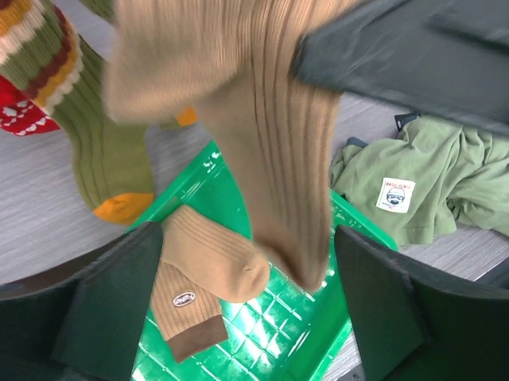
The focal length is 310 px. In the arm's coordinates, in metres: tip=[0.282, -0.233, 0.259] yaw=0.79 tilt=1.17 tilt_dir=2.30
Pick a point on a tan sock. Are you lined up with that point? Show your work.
Tan sock: at (219, 259)
Going straight down, the gripper lands at: (222, 263)
Gap right in the image ≈ -0.002 m
Gap up in the image ≈ 0.004 m
Image right, in the arm's axes = (cos(yaw), sin(yaw)) = (cos(0.79), sin(0.79)) = (0.704, 0.710)
Image up, in the arm's axes = (-sin(yaw), cos(yaw)) = (-0.710, 0.704)
Move = gap right × image right + gap up × image up = -0.002 × (0.704, 0.710) + 0.004 × (-0.710, 0.704) = (-0.004, 0.001) m
New position = tip + move = (0.282, -0.233) + (-0.004, 0.001) = (0.278, -0.232) m
Length of the move = √((-0.004)² + 0.001²) = 0.004 m
Lined up (within 0.02 m)? 0.004 < 0.02, so yes
